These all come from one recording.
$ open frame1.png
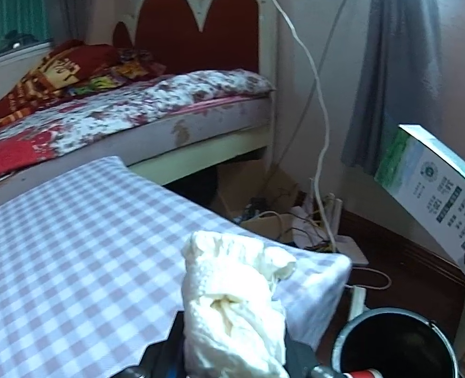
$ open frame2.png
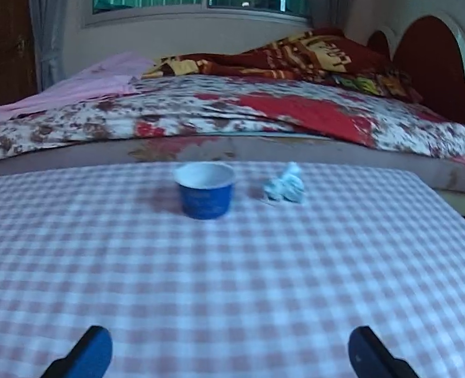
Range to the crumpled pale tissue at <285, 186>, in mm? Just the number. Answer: 420
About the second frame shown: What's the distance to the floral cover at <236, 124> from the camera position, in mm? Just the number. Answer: 592
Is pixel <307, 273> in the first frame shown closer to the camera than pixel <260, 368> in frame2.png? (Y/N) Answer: N
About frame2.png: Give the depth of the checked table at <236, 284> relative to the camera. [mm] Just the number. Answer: 273
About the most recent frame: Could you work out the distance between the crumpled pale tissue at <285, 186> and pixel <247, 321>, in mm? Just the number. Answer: 232
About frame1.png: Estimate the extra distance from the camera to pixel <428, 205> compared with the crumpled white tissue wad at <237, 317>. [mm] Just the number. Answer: 90
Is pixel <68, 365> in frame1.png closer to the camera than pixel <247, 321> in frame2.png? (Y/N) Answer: Y
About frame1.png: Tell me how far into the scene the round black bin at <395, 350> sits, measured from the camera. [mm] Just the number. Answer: 436
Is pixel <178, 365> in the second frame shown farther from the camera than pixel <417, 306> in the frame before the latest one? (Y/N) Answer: N
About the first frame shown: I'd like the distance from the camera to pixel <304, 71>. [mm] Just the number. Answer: 985
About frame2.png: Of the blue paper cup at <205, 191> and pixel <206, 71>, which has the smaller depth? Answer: blue paper cup at <205, 191>
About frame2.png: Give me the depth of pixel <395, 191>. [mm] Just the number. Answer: 483
